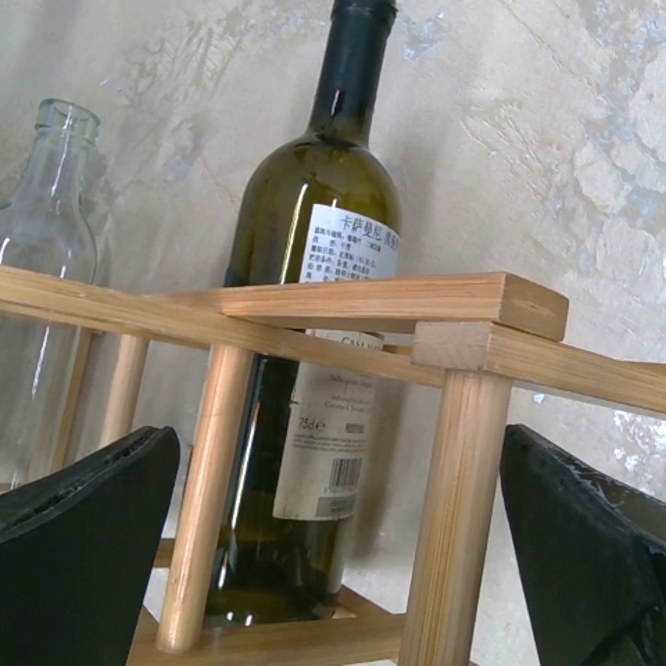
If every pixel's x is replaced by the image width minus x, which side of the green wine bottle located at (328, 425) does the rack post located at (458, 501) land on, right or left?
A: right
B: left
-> B: left
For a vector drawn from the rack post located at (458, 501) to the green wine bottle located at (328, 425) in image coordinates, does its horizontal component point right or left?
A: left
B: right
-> A: left
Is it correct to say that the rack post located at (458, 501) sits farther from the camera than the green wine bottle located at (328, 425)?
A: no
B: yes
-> A: no
